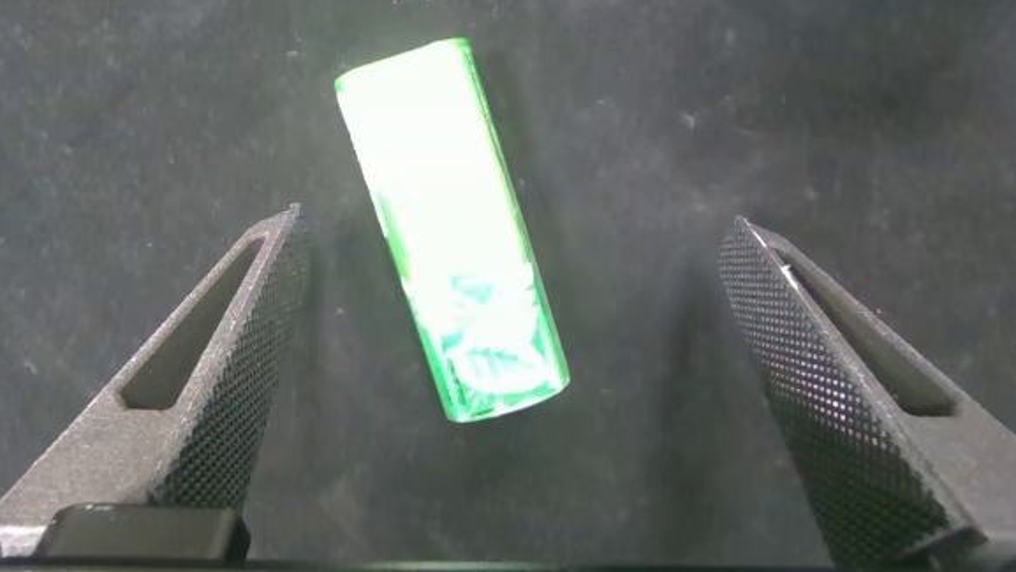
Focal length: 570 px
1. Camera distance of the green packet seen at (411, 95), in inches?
around 4.5 inches
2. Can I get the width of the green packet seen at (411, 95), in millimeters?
around 28 millimeters
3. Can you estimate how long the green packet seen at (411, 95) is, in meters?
around 0.077 meters
